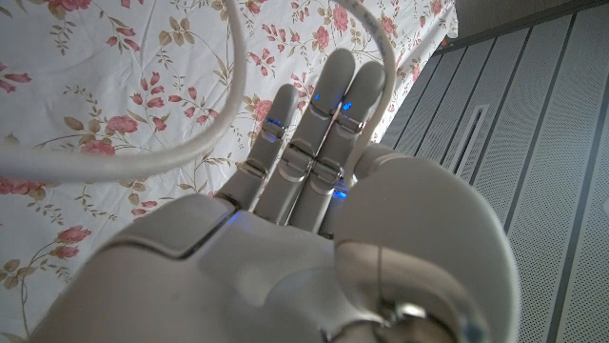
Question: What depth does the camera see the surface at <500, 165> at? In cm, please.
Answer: 115.0cm

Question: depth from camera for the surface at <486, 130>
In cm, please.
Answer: 131.6cm

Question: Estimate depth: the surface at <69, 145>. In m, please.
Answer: 0.364m

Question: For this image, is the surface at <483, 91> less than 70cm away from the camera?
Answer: no

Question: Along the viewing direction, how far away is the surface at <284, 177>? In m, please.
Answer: 0.113m

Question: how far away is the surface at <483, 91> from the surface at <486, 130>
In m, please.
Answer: 0.356m

